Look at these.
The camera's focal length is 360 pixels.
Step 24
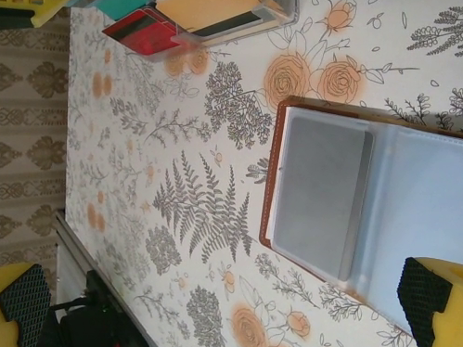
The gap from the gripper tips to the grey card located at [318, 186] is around 5.2 inches.
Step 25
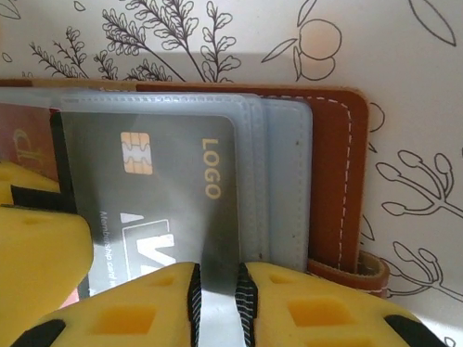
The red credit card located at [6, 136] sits 3.3 inches from the gripper's fingertips.
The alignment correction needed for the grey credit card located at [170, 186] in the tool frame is 0.5 inches left and 0.9 inches up.
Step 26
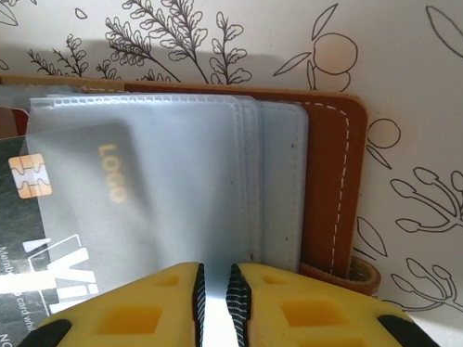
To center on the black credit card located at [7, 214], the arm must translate left.
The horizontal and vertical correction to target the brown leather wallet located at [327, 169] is 0.9 inches right and 1.3 inches up.
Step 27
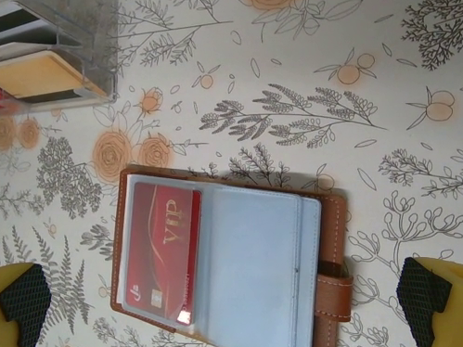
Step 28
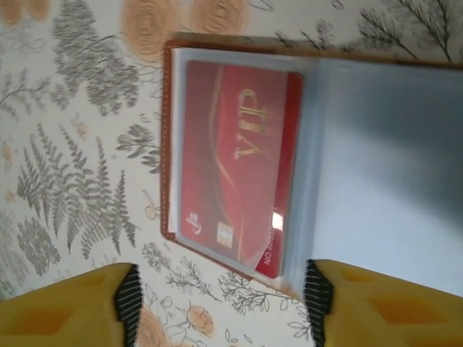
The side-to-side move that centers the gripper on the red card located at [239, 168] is 0.3 inches right.
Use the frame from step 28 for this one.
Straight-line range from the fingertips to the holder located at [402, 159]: 2.5 inches.
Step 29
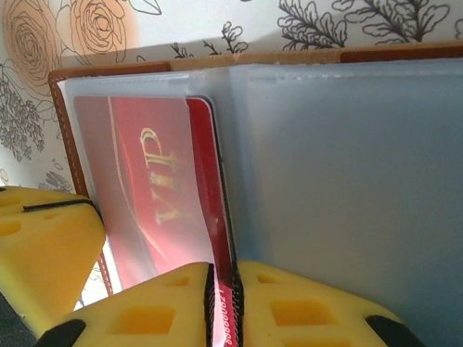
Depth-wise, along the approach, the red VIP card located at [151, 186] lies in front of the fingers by 0.7 inches.
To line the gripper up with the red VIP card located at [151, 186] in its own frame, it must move 0.6 inches up.
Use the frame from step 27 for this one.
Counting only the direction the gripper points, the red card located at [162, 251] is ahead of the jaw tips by 4.5 inches.
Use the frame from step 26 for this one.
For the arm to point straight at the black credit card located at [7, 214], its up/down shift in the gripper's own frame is 0.6 inches up.
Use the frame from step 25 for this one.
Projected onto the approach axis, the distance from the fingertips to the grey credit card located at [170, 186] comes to 0.3 inches.
